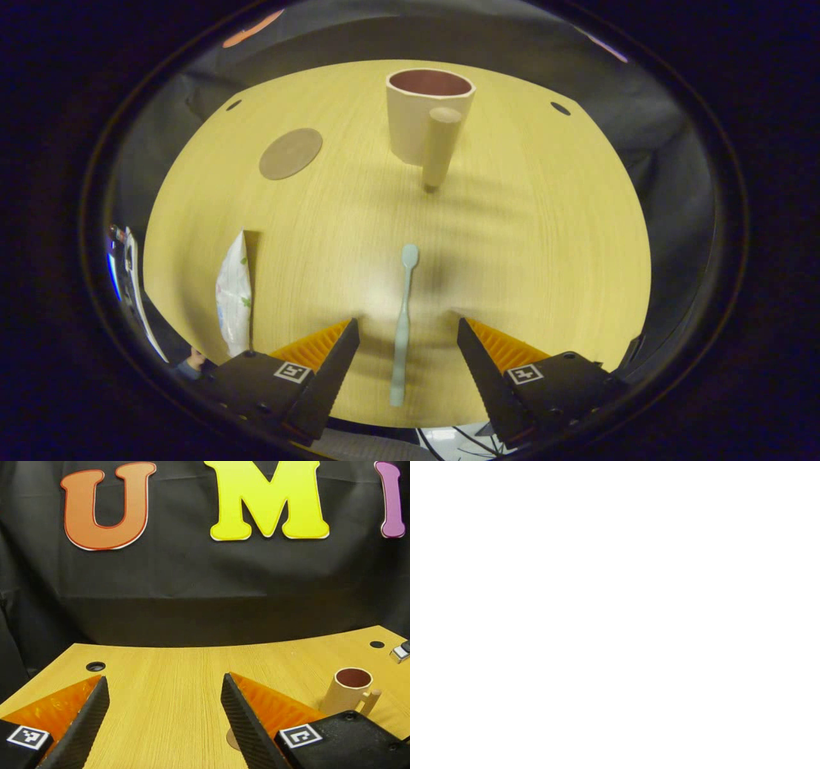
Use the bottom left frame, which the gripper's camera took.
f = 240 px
Which has the lower depth value, point 47,643 or the cup seen at 349,689? -> cup seen at 349,689
Could you estimate how far the tabletop seen at 157,680 is from the camera? Answer in millimeters. -> 491
What depth does the camera see point 270,625 at? Answer in millimeters. -> 660
Determine whether point 244,672 is positioned farther from the camera than point 300,597. -> no
